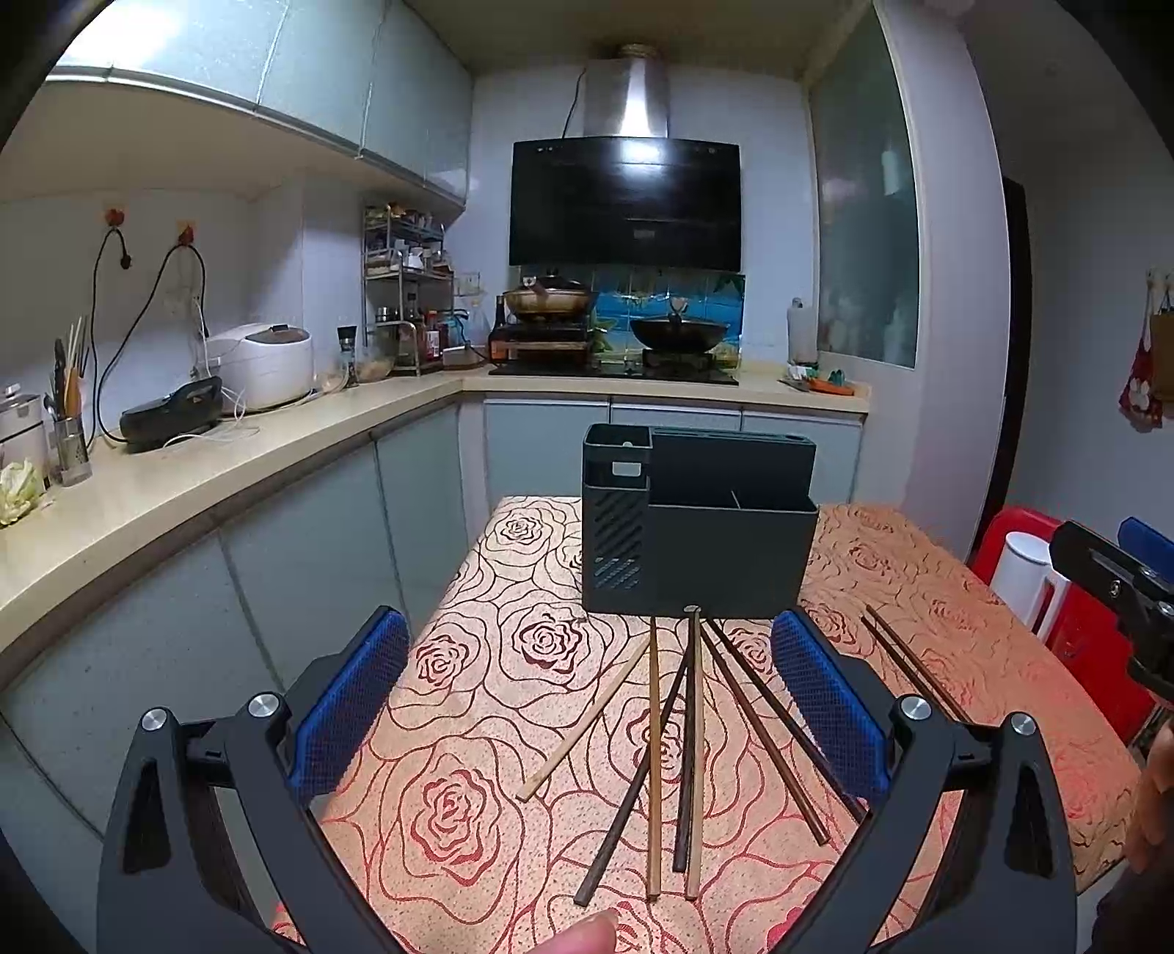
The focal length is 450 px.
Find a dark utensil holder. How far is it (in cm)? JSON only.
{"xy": [706, 518], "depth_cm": 37.2}
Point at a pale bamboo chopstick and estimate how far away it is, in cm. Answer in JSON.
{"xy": [560, 753], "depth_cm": 26.1}
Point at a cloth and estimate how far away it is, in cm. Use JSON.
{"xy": [458, 866], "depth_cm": 17.6}
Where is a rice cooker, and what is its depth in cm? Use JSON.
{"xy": [263, 362], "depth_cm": 82.2}
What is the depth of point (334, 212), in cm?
103.9
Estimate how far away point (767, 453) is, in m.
0.390
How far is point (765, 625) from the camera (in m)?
0.393
